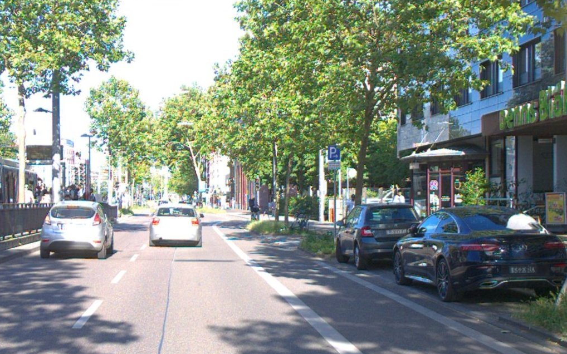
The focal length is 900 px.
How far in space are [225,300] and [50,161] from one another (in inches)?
1113

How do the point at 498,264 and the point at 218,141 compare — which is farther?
the point at 218,141

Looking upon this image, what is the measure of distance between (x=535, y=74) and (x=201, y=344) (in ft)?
96.8

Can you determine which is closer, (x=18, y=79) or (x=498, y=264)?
(x=498, y=264)

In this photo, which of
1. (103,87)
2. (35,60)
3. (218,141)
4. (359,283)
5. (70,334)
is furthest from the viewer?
(103,87)

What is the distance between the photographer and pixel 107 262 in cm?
2191

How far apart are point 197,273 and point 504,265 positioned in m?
7.52

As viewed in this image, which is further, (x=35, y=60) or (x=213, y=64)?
(x=213, y=64)

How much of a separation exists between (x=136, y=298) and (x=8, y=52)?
17926 mm

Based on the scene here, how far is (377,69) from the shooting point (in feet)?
90.7

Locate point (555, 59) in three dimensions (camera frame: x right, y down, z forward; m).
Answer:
(9.87, -4.06, 33.87)

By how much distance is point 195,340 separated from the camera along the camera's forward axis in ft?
32.9

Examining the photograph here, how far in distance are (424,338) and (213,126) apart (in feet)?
133

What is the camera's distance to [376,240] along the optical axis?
68.3ft

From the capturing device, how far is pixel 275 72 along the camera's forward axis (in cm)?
2670

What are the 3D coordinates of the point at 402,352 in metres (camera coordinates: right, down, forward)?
(1.27, 1.80, 9.74)

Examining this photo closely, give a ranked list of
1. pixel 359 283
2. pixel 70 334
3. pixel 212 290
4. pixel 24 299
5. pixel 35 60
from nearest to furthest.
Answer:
pixel 70 334 → pixel 24 299 → pixel 212 290 → pixel 359 283 → pixel 35 60

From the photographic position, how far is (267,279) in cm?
1813

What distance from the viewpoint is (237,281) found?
17406 mm

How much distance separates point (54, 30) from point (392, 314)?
825 inches

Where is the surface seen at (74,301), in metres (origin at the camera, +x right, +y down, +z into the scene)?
(-3.19, 1.81, 13.49)

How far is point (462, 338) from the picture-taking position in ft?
35.3

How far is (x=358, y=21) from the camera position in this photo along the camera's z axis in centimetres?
2840
